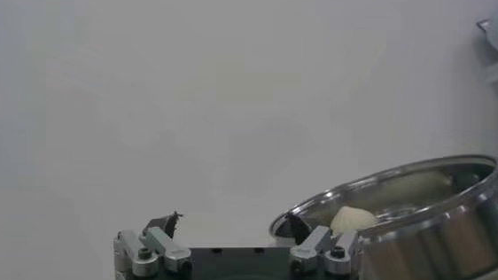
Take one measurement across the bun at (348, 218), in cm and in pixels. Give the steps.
True span ≈ 6.4 cm
Edge pixels: (331, 223), (371, 213)
Apparent span = √((371 − 331)² + (223 − 213)²) = 41 px
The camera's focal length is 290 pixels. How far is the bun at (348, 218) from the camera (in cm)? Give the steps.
Depth = focal length × true span ÷ apparent span = 290 × 6.4 ÷ 41 = 45.3 cm
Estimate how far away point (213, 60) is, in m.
0.765
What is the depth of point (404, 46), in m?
0.869
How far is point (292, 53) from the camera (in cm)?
80.3
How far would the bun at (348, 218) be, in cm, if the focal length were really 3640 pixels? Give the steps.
Depth = focal length × true span ÷ apparent span = 3640 × 6.4 ÷ 41 = 568.2 cm
